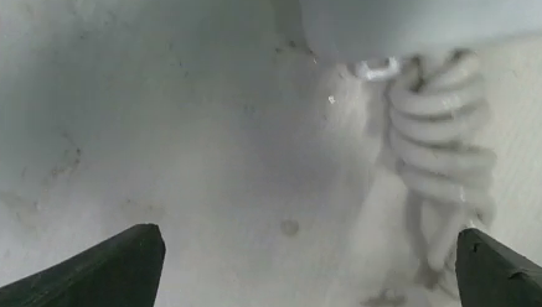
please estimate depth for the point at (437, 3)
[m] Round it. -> 0.15 m.
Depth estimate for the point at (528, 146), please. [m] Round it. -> 0.19 m.
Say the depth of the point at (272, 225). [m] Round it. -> 0.19 m.
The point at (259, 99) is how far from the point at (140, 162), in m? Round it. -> 0.04 m.
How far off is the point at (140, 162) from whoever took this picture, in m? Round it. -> 0.18 m.
